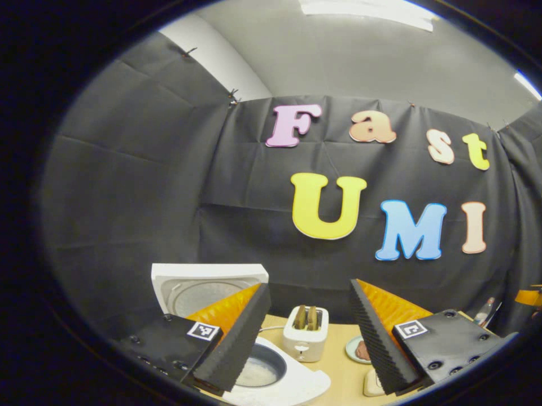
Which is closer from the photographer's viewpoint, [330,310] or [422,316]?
[422,316]

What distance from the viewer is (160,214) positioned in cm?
74.9

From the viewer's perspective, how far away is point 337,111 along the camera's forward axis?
881mm

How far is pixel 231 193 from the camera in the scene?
36.99 inches

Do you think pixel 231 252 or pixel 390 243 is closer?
pixel 390 243

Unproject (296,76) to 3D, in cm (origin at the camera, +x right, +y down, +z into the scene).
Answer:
(23.0, -201.8, 193.7)

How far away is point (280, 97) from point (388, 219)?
3.568ft

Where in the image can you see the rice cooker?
(278, 375)

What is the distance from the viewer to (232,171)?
3.182 ft

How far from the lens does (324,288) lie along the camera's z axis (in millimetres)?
733

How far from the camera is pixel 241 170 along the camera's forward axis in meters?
0.956

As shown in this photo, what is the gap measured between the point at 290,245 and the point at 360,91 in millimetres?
2538

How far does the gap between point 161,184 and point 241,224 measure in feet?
1.529

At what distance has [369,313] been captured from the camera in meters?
0.076

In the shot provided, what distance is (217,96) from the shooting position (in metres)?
0.991

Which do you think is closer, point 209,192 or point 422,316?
point 422,316

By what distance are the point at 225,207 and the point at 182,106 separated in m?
0.696

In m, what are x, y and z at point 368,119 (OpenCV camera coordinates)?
(0.527, -0.554, 0.808)
